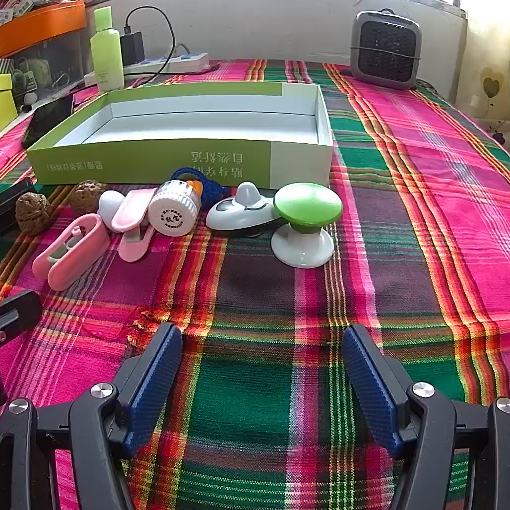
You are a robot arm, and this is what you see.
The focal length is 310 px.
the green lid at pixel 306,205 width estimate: 3.2 cm
